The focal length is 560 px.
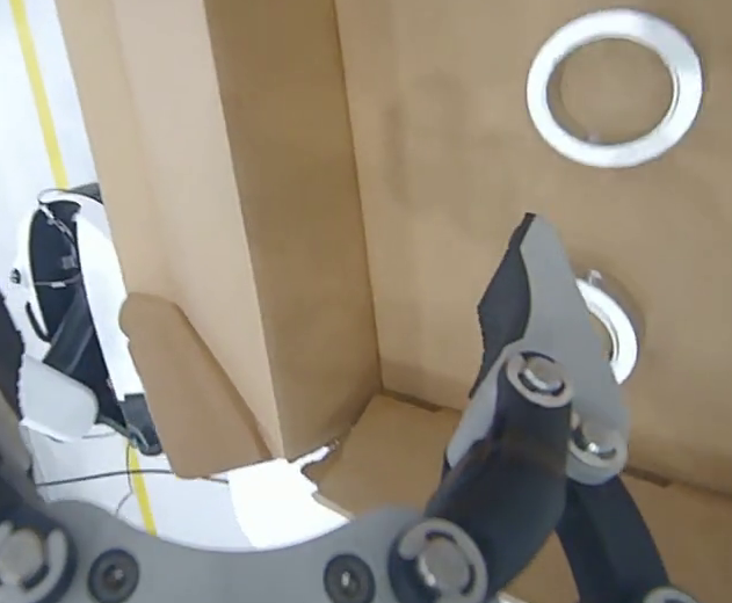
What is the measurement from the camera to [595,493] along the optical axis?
0.312ft

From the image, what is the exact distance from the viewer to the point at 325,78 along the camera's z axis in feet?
0.788

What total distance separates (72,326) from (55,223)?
0.912ft

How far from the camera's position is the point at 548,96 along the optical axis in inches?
7.96

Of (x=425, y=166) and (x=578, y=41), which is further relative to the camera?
(x=425, y=166)

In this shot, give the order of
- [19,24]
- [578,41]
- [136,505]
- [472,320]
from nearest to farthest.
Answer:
[578,41]
[472,320]
[19,24]
[136,505]

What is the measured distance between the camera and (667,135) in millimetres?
190

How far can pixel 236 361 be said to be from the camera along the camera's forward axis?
1.037ft

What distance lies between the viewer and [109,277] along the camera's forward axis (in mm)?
1209

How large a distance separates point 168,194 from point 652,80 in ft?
0.881

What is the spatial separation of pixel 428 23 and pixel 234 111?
0.085 metres

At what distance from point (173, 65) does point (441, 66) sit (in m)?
0.126

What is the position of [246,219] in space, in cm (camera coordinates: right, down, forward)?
(-5.0, -3.4, 23.4)

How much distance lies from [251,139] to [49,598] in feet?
0.636

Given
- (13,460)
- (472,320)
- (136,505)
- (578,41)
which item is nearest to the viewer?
(13,460)

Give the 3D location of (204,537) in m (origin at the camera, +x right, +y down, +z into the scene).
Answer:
(-0.622, 0.917, 2.251)

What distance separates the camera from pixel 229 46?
0.203m

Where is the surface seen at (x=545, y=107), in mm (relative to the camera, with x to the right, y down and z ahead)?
(62, -67, 201)

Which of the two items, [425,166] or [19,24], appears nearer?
[425,166]

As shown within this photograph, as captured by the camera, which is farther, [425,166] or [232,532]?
[232,532]

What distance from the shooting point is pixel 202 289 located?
34.0cm

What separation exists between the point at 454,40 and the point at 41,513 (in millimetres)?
210

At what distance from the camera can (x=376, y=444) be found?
0.292 m
